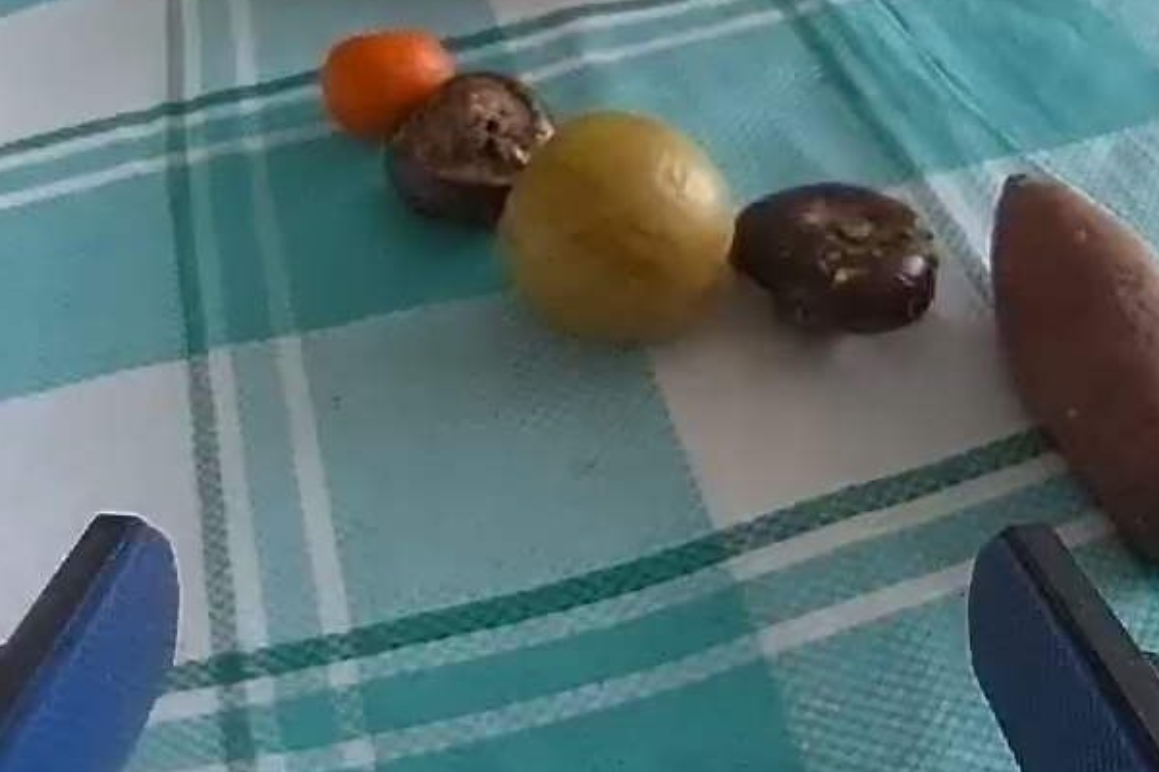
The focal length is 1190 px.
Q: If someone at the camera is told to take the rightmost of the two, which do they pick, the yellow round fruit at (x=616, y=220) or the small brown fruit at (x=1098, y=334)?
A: the small brown fruit
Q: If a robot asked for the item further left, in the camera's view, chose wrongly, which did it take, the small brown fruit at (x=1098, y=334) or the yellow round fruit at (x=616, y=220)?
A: the small brown fruit
